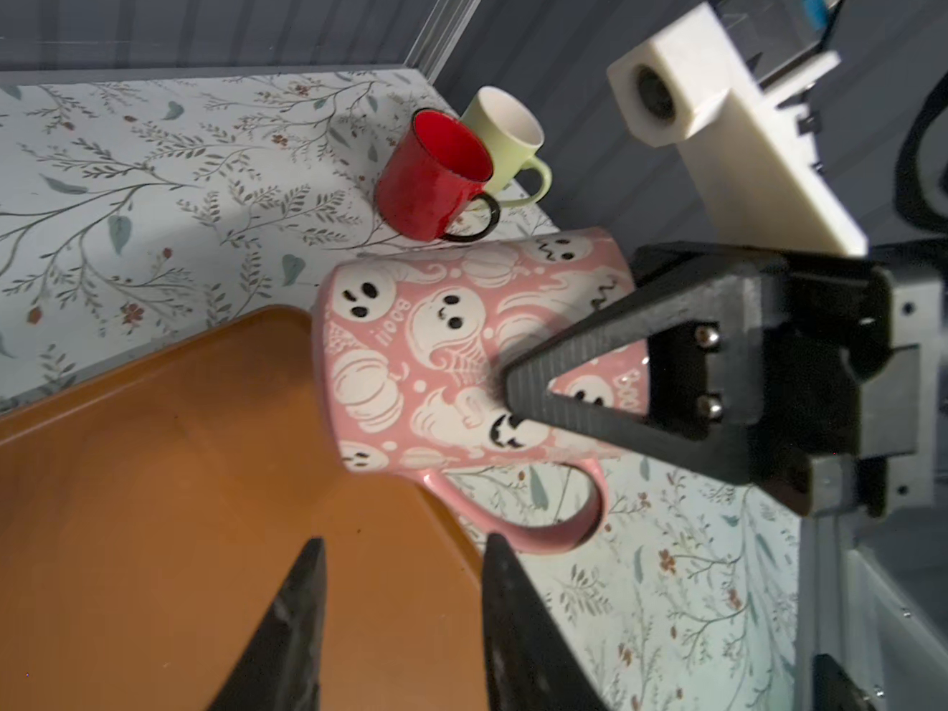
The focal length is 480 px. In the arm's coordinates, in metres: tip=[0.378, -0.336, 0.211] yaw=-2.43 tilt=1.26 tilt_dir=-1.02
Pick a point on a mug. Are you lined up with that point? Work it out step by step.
Mug: at (438, 168)
Spot straight below the gripper: (207, 686)
Offset right in the picture ≈ 0.090 m
Offset up in the picture ≈ 0.321 m
Picture right, in the arm's axes = (cos(yaw), sin(yaw)) = (cos(-2.43), sin(-2.43)) = (-0.757, -0.653)
Picture up, in the arm's axes = (-sin(yaw), cos(yaw)) = (0.653, -0.757)
Move = offset right * picture right + offset up * picture up = 0.090 * (-0.757, -0.653) + 0.321 * (0.653, -0.757) = (0.141, -0.302) m
New position = tip + move = (0.378, -0.336) + (0.141, -0.302) = (0.519, -0.638) m
Length of the move = sqrt(0.141^2 + (-0.302)^2) = 0.333 m
Lined up (within 0.02 m)? 0.333 >= 0.02, so no
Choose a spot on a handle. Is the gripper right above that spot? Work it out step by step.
Handle: at (553, 539)
Spot straight below the gripper: (207, 686)
Offset right in the picture ≈ 0.113 m
Offset up in the picture ≈ 0.041 m
Picture right, in the arm's axes = (cos(yaw), sin(yaw)) = (cos(-2.43), sin(-2.43)) = (-0.757, -0.653)
Picture up, in the arm's axes = (-sin(yaw), cos(yaw)) = (0.653, -0.757)
Move = offset right * picture right + offset up * picture up = 0.113 * (-0.757, -0.653) + 0.041 * (0.653, -0.757) = (-0.059, -0.105) m
New position = tip + move = (0.378, -0.336) + (-0.059, -0.105) = (0.319, -0.441) m
Length of the move = sqrt((-0.059)^2 + (-0.105)^2) = 0.120 m
Lined up (within 0.02 m)? 0.120 >= 0.02, so no
